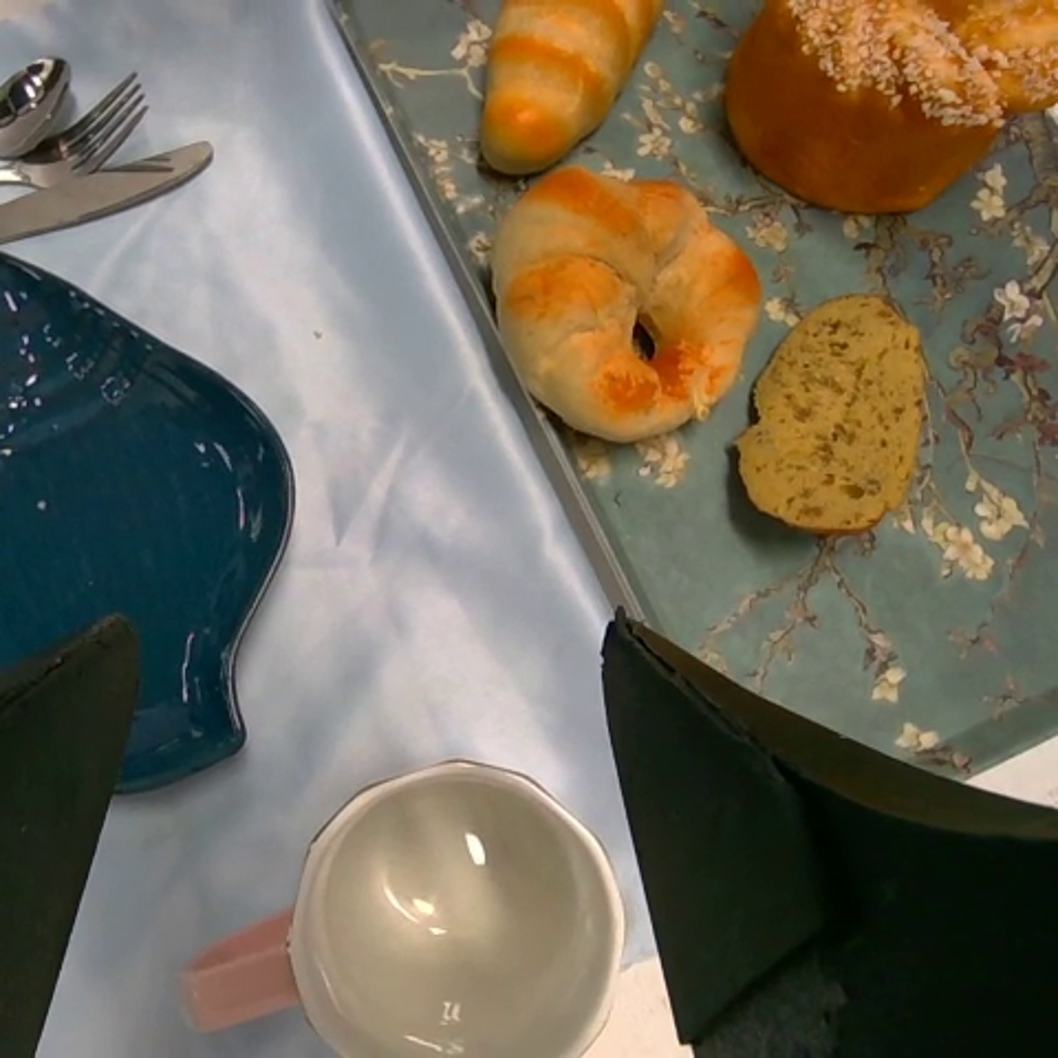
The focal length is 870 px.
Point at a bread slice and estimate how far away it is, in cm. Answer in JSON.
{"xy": [829, 452], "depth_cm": 31.9}
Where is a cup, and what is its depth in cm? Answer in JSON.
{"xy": [457, 920], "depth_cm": 30.8}
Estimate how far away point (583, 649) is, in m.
0.333
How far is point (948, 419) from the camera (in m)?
0.356
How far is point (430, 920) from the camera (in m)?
0.306
